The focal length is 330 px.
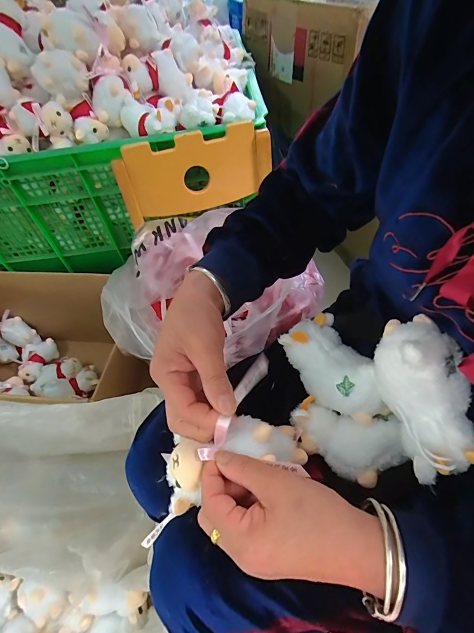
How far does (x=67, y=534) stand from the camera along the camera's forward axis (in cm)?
60.5

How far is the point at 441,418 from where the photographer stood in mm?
260

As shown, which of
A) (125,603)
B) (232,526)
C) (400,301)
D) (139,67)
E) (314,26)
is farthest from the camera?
(314,26)

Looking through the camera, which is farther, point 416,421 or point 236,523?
point 416,421

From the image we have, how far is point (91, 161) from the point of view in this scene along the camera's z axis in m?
0.619

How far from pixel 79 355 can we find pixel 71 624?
0.601 m

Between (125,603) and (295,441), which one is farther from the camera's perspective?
(125,603)

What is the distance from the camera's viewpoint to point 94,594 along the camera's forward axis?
0.523m

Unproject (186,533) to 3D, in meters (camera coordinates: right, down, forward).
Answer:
(-0.044, 0.191, 0.290)

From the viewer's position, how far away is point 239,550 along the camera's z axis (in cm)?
22.5

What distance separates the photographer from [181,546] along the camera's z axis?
0.937 ft

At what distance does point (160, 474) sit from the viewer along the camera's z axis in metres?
0.317

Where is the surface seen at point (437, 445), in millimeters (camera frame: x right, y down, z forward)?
(157, 101, 258)

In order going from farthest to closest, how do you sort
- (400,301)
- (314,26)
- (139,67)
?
(314,26)
(139,67)
(400,301)

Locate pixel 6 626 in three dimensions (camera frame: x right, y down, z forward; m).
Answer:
(-0.384, 0.517, 0.550)

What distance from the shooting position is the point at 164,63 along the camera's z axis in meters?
0.626

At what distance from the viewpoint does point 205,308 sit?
11.60 inches

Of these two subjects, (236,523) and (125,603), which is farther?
(125,603)

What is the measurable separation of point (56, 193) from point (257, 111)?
0.434 meters

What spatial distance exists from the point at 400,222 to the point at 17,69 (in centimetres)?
72.9

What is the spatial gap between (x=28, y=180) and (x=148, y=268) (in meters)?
0.279

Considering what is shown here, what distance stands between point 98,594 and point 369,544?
0.533m

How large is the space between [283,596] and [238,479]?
101mm
